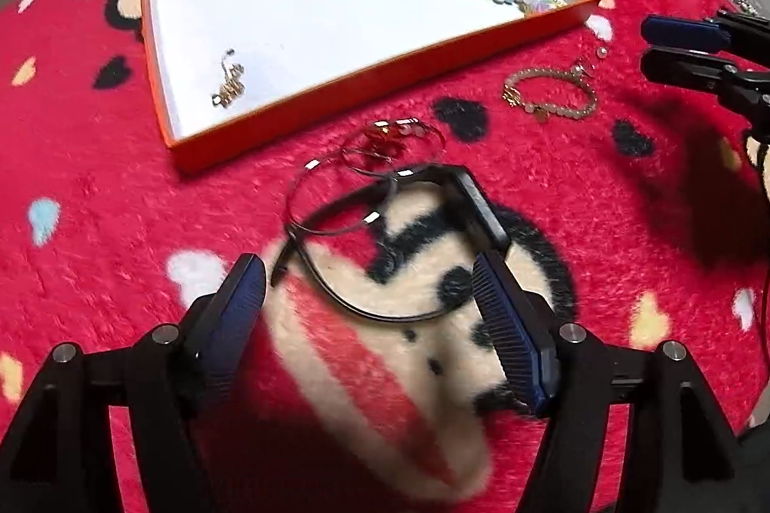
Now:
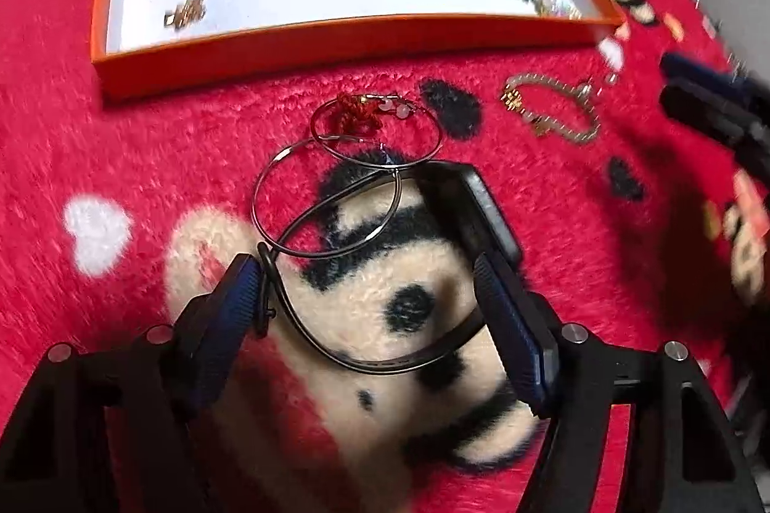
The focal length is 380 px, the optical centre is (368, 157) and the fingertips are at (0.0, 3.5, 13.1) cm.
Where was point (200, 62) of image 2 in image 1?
[253, 130]
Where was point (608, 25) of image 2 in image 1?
[589, 3]
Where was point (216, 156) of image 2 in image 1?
[281, 199]
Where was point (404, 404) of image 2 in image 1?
[466, 365]
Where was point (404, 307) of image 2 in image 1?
[451, 285]
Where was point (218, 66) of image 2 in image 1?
[268, 130]
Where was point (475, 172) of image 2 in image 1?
[466, 172]
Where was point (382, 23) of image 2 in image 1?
[391, 65]
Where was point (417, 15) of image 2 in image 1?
[417, 50]
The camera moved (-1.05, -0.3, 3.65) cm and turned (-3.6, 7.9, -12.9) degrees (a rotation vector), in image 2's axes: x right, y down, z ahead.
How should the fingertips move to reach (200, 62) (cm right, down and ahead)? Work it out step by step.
Same point in image 1: (253, 130)
Lens distortion: too large to triangulate
Depth: about 12.6 cm
Right of the camera: about -6.1 cm
Down from the camera: about -3.5 cm
From the fingertips = (right, down, depth) - fingertips = (-6.1, -3.5, 12.6) - (0.0, 3.5, 13.1) = (-6.1, -7.0, -0.5) cm
Between the fingers? no
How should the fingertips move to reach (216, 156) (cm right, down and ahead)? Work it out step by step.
Same point in image 1: (281, 199)
Lens distortion: small
With the camera's turn undone = (281, 199) rotated by (3.6, -7.9, 12.9) degrees = (220, 149)
Disparity in y = 149 - 156 = -7 px, too small to triangulate
Depth: about 13.3 cm
Right of the camera: about -5.6 cm
Down from the camera: about 0.0 cm
From the fingertips = (right, down, depth) - fingertips = (-5.6, 0.0, 13.3) - (0.0, 3.5, 13.1) = (-5.6, -3.5, 0.2) cm
Between the fingers? no
